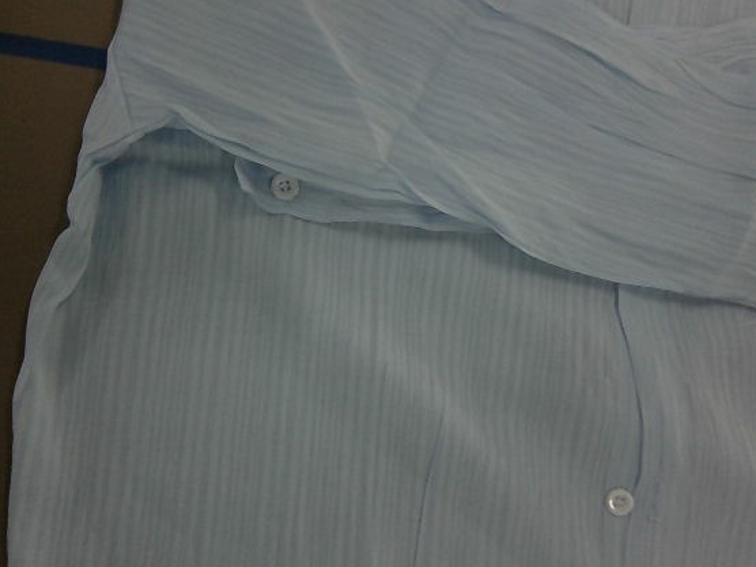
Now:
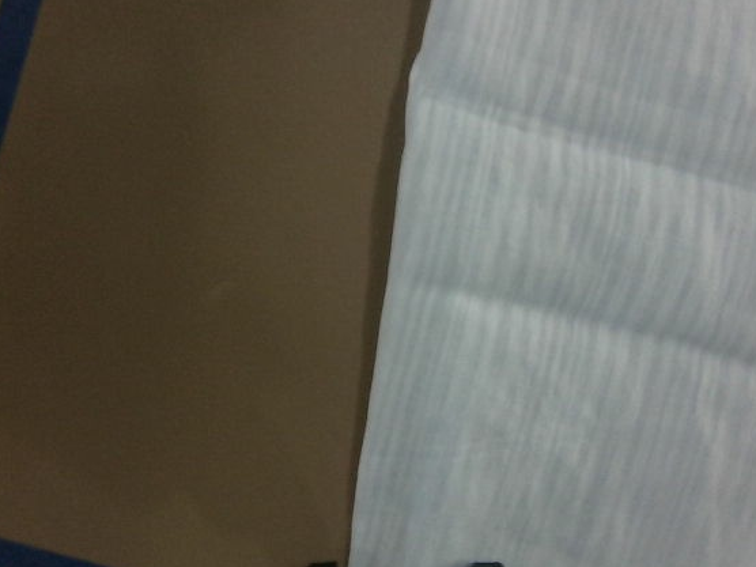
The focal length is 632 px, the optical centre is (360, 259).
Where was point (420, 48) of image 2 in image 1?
out of view
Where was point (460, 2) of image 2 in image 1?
out of view
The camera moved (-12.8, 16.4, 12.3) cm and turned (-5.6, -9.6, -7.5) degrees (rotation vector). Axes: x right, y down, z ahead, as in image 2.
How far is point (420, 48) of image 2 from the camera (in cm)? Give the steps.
In image 1: out of view, so can't triangulate
Depth ≈ 15.4 cm
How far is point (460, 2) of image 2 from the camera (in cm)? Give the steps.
In image 1: out of view, so can't triangulate
Depth ≈ 15.4 cm
